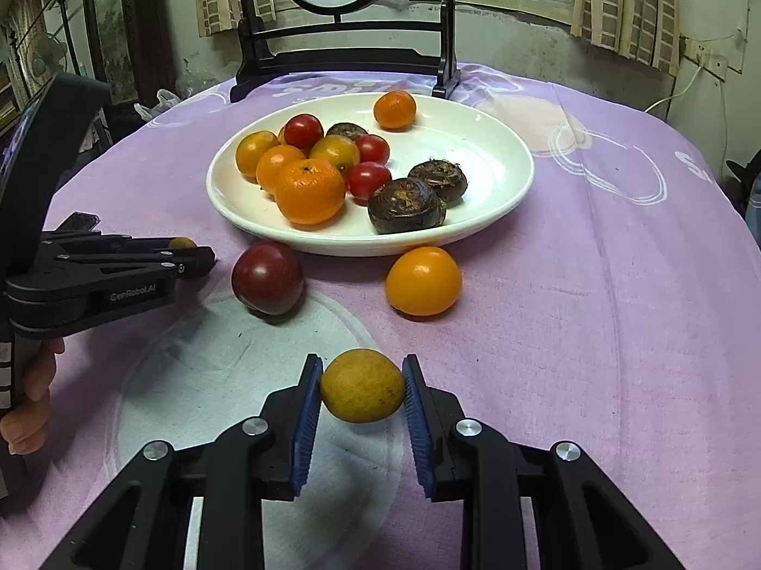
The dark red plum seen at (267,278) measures 3.9 cm across.
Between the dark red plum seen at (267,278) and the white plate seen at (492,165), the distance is 20.6 cm.
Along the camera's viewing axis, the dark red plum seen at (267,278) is 15.9 cm out.
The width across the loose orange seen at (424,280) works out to 3.9 cm.
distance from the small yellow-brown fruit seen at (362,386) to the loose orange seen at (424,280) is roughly 7.0 cm
